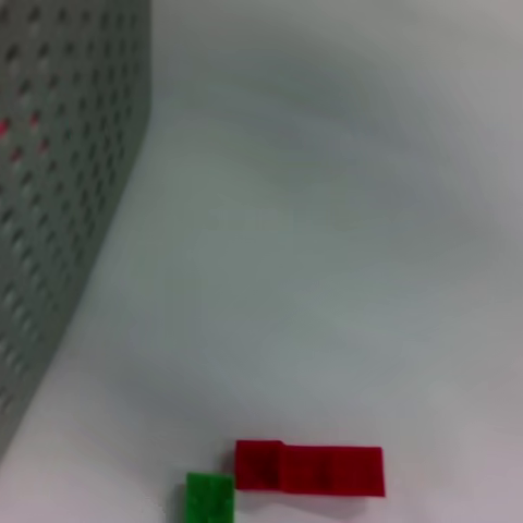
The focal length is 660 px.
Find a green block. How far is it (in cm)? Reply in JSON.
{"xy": [209, 490], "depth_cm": 21.5}
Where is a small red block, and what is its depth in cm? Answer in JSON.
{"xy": [257, 458], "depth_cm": 22.1}
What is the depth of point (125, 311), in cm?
24.7
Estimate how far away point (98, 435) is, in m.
0.229
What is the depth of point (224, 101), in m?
0.284
